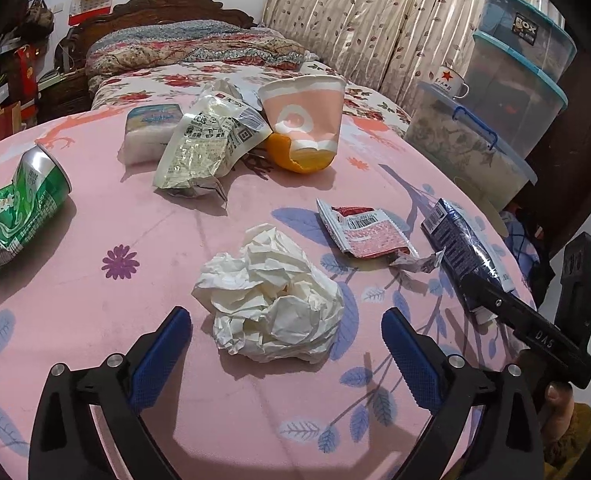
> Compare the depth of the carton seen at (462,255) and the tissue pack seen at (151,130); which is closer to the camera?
The tissue pack.
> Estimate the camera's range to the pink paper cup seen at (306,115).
21.0 cm.
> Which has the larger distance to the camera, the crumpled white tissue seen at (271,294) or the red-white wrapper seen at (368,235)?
The red-white wrapper.
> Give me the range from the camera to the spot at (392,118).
99.9 cm.
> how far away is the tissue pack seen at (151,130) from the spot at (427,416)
31.1 cm.
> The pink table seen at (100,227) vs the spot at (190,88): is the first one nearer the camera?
Yes.
